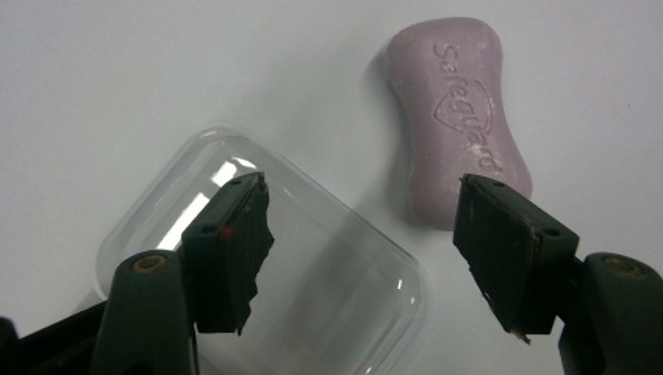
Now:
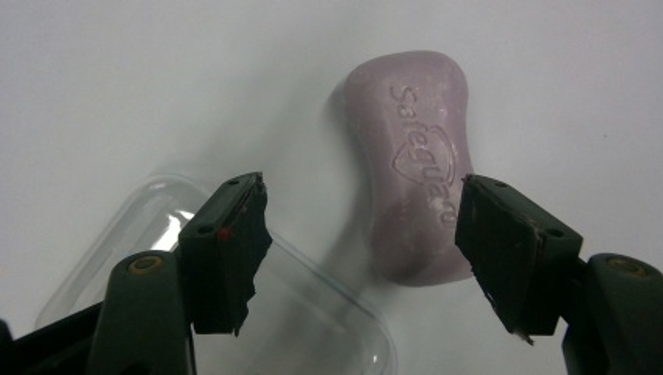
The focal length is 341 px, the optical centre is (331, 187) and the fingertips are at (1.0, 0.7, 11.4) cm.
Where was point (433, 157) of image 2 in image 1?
[472, 107]
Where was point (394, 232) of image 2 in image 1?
[435, 174]
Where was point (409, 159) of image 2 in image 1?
[449, 109]
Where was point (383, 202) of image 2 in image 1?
[424, 149]
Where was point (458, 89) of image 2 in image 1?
[495, 50]
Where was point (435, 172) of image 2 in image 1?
[474, 121]
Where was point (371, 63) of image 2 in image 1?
[415, 26]
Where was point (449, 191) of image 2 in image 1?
[487, 138]
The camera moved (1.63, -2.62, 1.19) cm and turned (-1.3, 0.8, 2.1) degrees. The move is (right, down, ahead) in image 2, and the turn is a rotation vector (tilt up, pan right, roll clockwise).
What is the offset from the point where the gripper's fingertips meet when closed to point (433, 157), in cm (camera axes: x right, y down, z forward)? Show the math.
Same point in image 1: (472, 107)
Lens distortion: small
Without the rotation = (472, 107) rotated by (1.3, -0.8, -2.1) degrees = (464, 94)
Parallax in y = 94 - 157 = -63 px
Pixels from centre = 94 - 187 = -93 px
Depth = (focal length * move down - pixels from centre * move ahead) / parallax = (341 * (-2.62) - (-93) * 1.19) / (-63) = (-893.42 - (-110.67)) / (-63) = -782.75 / (-63) = 12.4 cm
Right of the camera = (x - centre x) * depth / focal length = (433 - 331) * 12.4 / 341 = 3.7 cm
Down from the camera = (y - centre y) * depth / focal length = (157 - 187) * 12.4 / 341 = -1.1 cm
From the fingertips = (right, down, depth) - fingertips = (3.7, -1.1, 12.4) - (1.0, 0.7, 11.4) = (2.7, -1.8, 1.0) cm
Between the fingers? no
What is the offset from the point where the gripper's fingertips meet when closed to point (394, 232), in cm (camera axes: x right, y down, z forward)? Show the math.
Same point in image 1: (435, 174)
Lens distortion: small
Without the rotation = (435, 174) rotated by (1.3, -0.8, -2.1) degrees = (429, 163)
Parallax in y = 163 - 232 = -69 px
Pixels from centre = 163 - 187 = -24 px
Depth = (focal length * move down - pixels from centre * move ahead) / parallax = (341 * (-2.62) - (-24) * 1.19) / (-69) = (-893.42 - (-28.56)) / (-69) = -864.86 / (-69) = 12.5 cm
Right of the camera = (x - centre x) * depth / focal length = (394 - 331) * 12.5 / 341 = 2.3 cm
Down from the camera = (y - centre y) * depth / focal length = (232 - 187) * 12.5 / 341 = 1.6 cm
From the fingertips = (right, down, depth) - fingertips = (2.3, 1.6, 12.5) - (1.0, 0.7, 11.4) = (1.3, 0.9, 1.1) cm
Between the fingers? maybe
